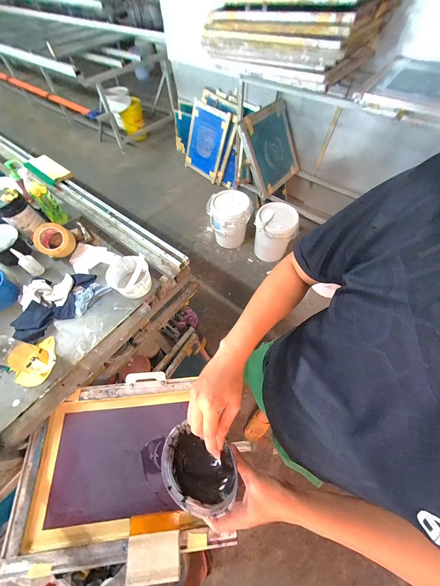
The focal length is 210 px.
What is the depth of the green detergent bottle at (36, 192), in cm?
79.3
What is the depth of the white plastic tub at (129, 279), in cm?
68.8
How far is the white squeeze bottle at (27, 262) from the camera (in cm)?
72.4
